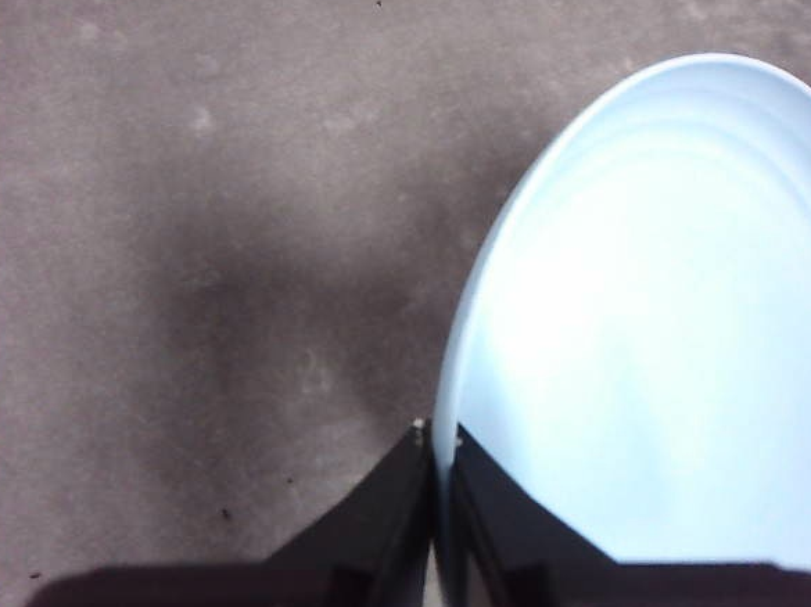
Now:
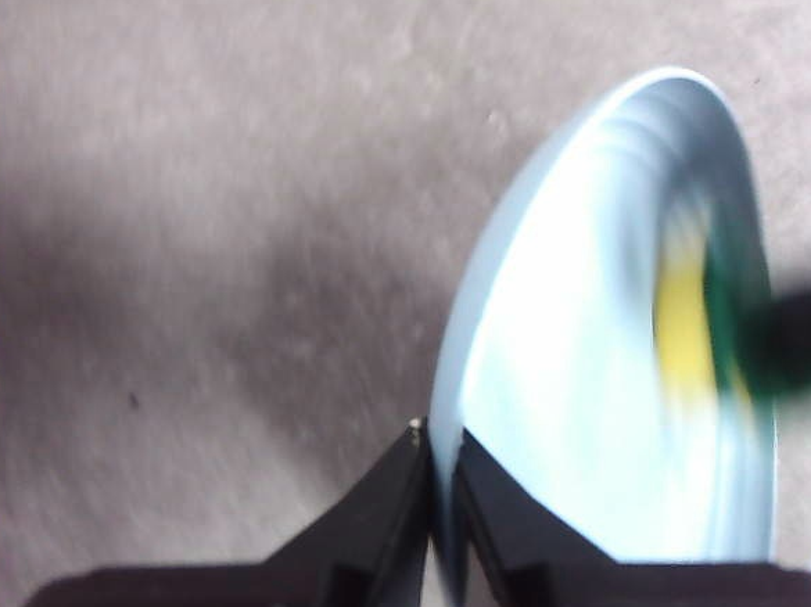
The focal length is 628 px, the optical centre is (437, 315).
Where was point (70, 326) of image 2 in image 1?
hidden
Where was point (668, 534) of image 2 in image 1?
out of view
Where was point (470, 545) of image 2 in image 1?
on the gripper
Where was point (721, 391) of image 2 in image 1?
out of view
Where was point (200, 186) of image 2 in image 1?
hidden
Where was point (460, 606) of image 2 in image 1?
on the gripper
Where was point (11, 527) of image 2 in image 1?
hidden
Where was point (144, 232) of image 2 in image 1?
hidden
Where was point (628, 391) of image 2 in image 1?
out of view
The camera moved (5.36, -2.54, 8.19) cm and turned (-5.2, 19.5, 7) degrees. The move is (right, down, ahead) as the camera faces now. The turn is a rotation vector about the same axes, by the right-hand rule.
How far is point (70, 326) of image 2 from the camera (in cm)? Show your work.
Match in image 1: hidden, so can't triangulate
Depth ≈ 22.7 cm
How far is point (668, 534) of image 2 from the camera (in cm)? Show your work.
Match in image 1: out of view, so can't triangulate
Depth ≈ 19.9 cm
